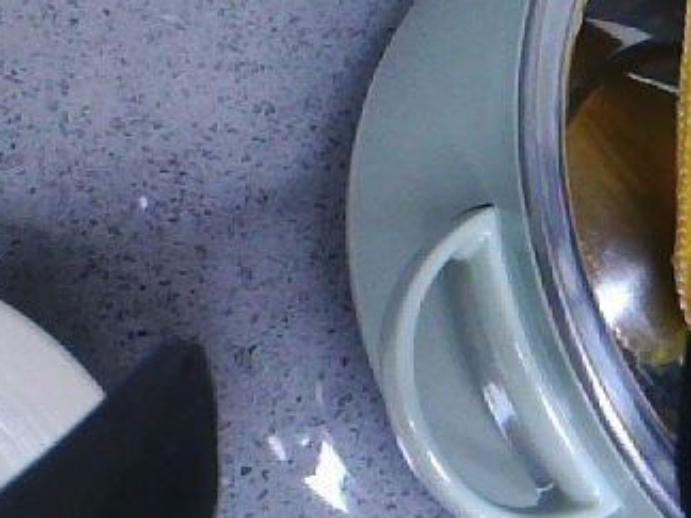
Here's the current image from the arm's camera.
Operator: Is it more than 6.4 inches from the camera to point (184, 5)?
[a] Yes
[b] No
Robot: a
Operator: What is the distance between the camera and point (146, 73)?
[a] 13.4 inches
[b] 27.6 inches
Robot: a
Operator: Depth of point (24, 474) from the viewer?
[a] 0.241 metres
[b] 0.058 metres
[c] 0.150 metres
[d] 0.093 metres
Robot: d
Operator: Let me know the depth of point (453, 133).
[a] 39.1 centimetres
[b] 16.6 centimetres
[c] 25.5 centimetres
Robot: c
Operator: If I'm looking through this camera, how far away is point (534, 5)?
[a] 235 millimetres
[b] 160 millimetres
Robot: a
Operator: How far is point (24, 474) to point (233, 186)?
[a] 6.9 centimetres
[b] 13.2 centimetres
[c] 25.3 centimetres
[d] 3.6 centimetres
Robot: c
